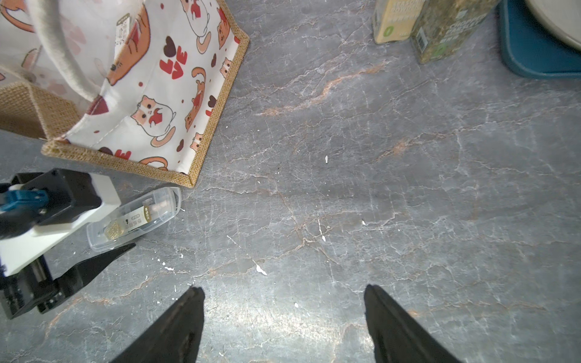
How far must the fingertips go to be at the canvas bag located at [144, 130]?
About 188 millimeters from the canvas bag.
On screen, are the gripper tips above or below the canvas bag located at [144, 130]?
In the shot, the gripper tips are below the canvas bag located at [144, 130].
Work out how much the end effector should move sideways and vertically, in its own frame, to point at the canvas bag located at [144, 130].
Move 133 millimeters left and 42 millimeters up.
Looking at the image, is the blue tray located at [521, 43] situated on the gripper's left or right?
Going by the photo, right.
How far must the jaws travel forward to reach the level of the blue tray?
About 201 millimeters, forward only.
